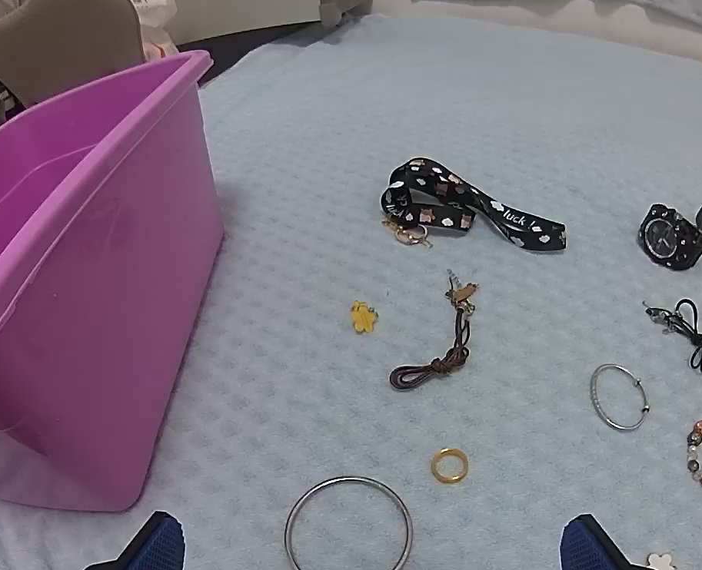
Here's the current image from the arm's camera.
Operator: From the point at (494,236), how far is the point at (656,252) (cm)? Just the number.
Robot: 16.2
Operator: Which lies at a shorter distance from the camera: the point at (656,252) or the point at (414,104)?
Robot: point at (656,252)
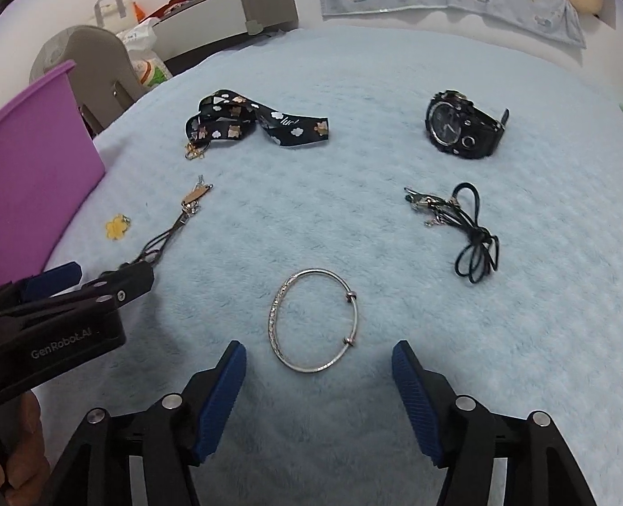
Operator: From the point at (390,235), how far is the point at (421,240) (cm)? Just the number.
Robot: 1.8
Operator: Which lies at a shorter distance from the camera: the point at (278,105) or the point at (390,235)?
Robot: point at (390,235)
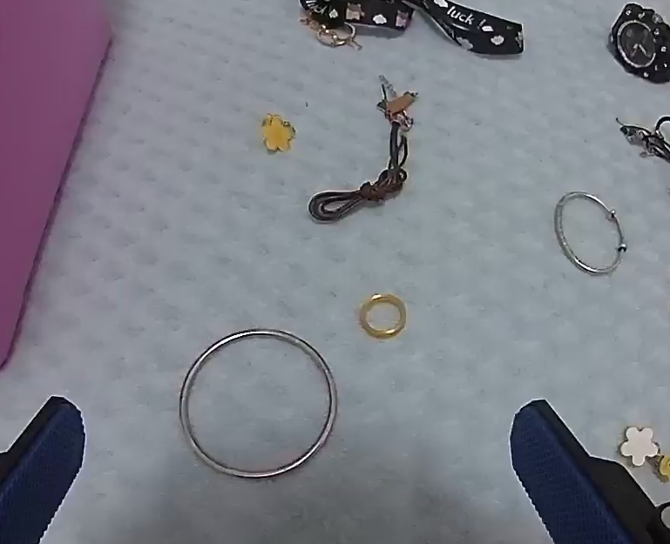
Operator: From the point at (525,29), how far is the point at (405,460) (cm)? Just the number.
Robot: 33.5
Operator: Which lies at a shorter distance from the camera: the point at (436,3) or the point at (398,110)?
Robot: point at (398,110)
